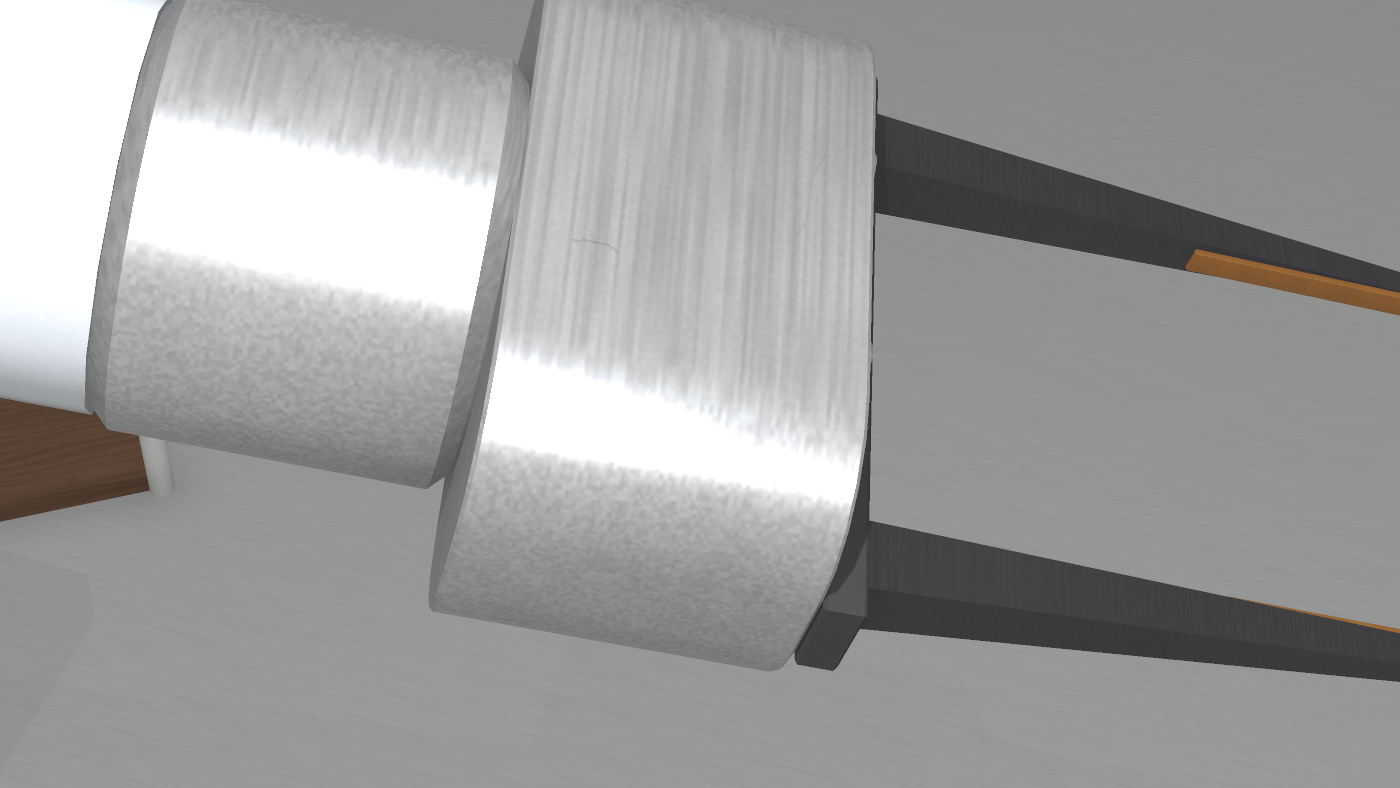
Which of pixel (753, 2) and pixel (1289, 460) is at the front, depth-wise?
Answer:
Pixel (1289, 460)
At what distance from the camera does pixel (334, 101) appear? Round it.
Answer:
~12 inches
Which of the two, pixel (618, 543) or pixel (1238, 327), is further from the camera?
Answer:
Pixel (1238, 327)
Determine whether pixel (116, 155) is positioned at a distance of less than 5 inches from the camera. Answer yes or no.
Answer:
No
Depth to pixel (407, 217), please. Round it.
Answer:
~12 inches
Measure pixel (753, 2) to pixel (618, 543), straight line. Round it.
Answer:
~73 inches
